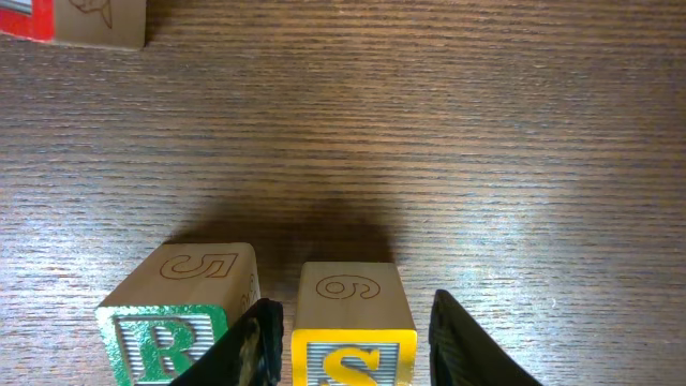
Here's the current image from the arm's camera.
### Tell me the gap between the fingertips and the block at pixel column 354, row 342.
1.4 centimeters

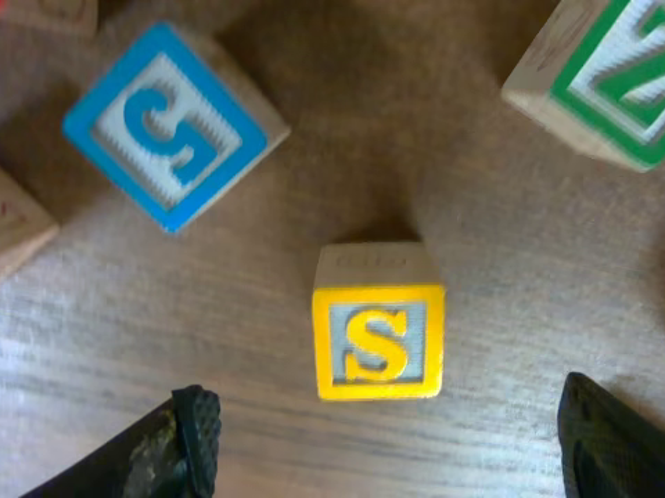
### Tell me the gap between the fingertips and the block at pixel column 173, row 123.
7.0 centimeters

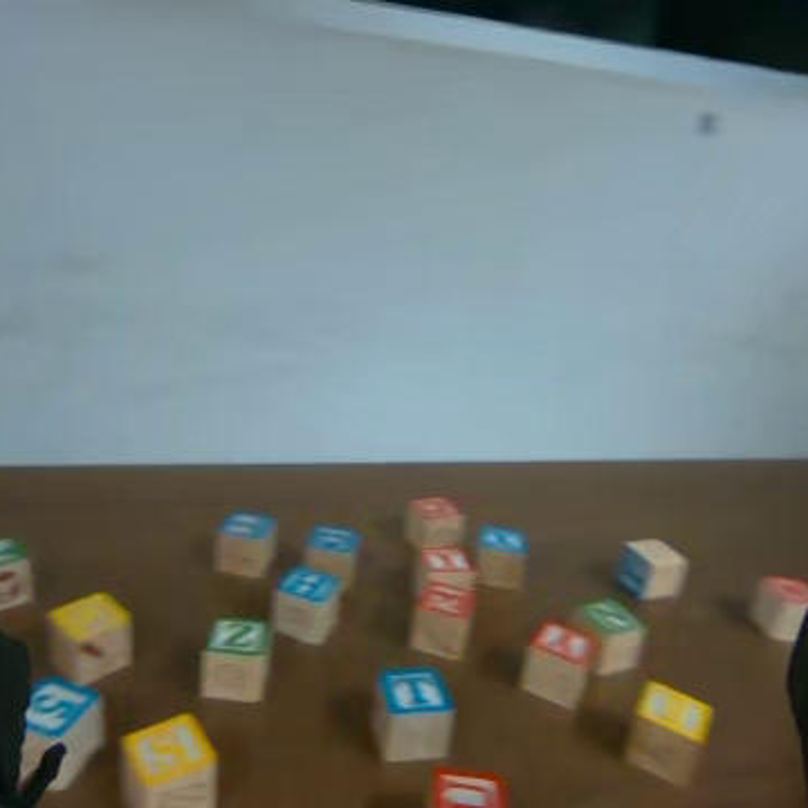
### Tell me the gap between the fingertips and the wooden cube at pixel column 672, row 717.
32.8 centimeters

